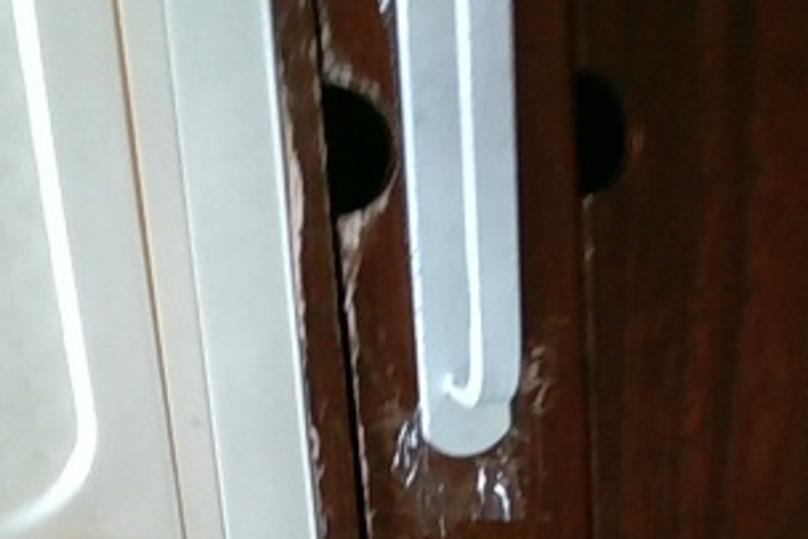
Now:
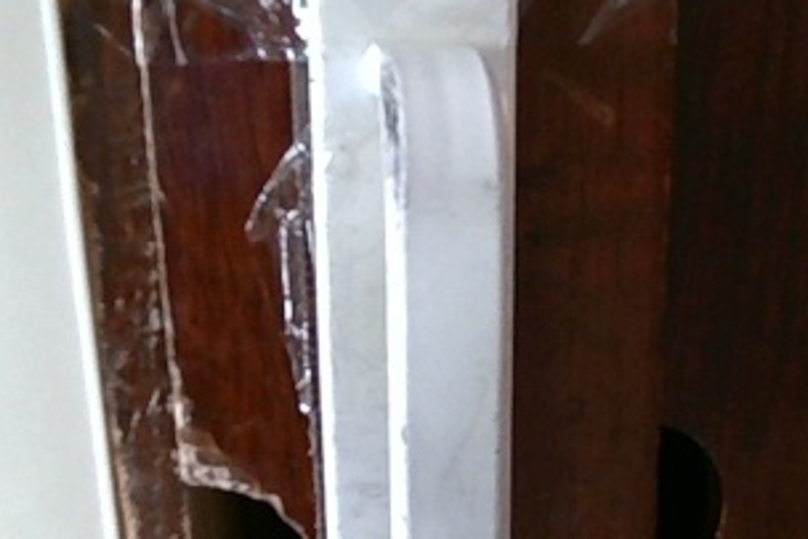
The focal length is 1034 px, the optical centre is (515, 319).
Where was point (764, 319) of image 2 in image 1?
[650, 8]
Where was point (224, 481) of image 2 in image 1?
[346, 80]
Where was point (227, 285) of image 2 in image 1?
out of view
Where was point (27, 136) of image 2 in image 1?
out of view
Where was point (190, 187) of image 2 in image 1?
out of view
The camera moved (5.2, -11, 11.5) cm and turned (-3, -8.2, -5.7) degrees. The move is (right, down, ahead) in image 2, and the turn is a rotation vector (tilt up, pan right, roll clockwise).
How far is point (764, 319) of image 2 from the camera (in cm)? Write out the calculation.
Match in image 1: (650, 8)
Lens distortion: small
With the camera's turn undone = (650, 8) rotated by (3, 8.2, 5.7) degrees = (843, -40)
Shift in y = -40 − 319 = -359 px
Pixels from centre = -40 − 319 = -359 px
Depth = (focal length × move down − pixels from centre × move ahead) / shift = (1034 × (-11) − (-359) × 11.5) / (-359) = (-11374 − (-4128.5)) / (-359) = -7245.5 / (-359) = 20.2 cm
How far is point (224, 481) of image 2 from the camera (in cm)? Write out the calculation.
Match in image 1: (346, 80)
Lens distortion: small
With the camera's turn undone = (346, 80) rotated by (3, 8.2, 5.7) degrees = (521, 17)
Shift in y = 17 − 481 = -464 px
Pixels from centre = 17 − 319 = -302 px
Depth = (focal length × move down − pixels from centre × move ahead) / shift = (1034 × (-11) − (-302) × 11.5) / (-464) = (-11374 − (-3473)) / (-464) = -7901 / (-464) = 17.0 cm
